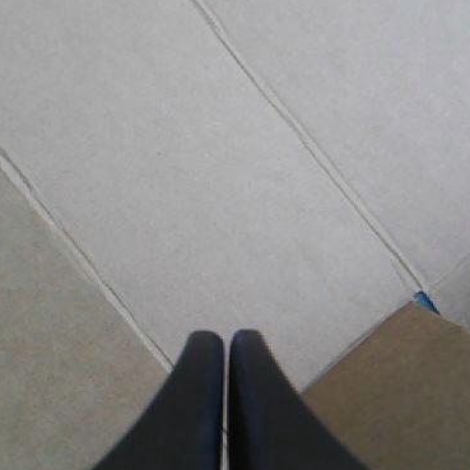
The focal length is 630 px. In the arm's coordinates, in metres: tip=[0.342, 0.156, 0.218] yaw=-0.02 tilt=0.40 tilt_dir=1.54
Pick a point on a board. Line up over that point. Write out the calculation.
Board: pixel (192, 126)
Going straight down, the gripper lands at: (216, 302)
Error right in the picture ~ -0.010 m
Error up in the picture ~ 0.071 m
Picture right, in the arm's axes = (cos(yaw), sin(yaw)) = (cos(-0.02), sin(-0.02)) = (1.000, -0.020)
Picture up, in the arm's axes = (-sin(yaw), cos(yaw)) = (0.020, 1.000)
Move = error right * picture right + error up * picture up = -0.010 * (1.000, -0.020) + 0.071 * (0.020, 1.000) = (-0.009, 0.071) m
Target = tip + move = (0.342, 0.156) + (-0.009, 0.071) = (0.333, 0.227) m
Distance to move = sqrt((-0.009)**2 + 0.071**2) = 0.072 m
Lined up before moving (within 0.02 m)? 0.072 >= 0.02, so no
